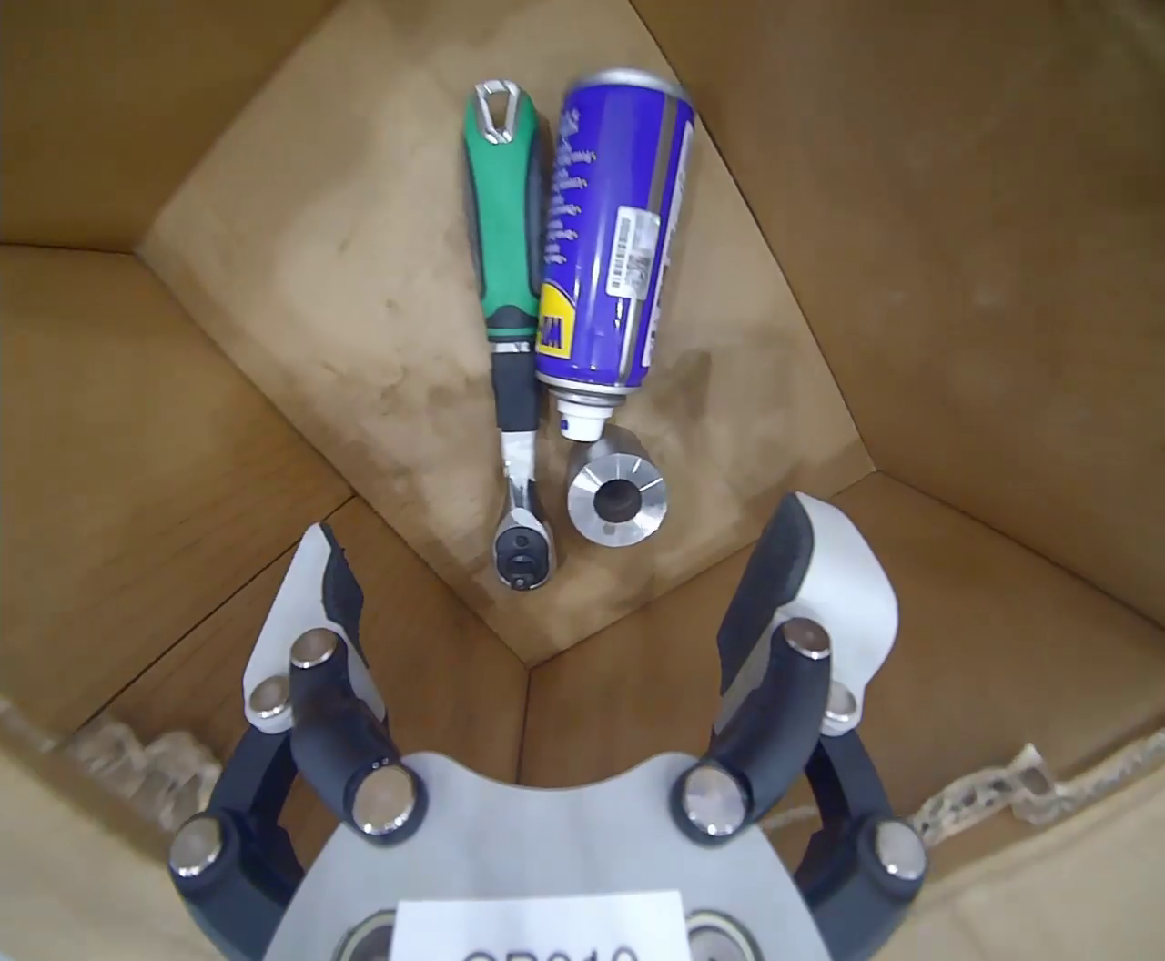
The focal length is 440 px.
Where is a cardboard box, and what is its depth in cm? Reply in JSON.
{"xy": [954, 272], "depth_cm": 10.4}
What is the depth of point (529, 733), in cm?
22.7
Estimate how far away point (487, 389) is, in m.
0.208
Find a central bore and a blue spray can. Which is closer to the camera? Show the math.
Central bore: pixel (618, 497), depth ≈ 18.6 cm
Blue spray can: pixel (611, 237), depth ≈ 14.8 cm
Depths: 14.8 < 18.6
Closer: blue spray can
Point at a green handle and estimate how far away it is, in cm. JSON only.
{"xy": [511, 298], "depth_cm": 17.1}
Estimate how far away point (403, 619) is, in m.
0.206
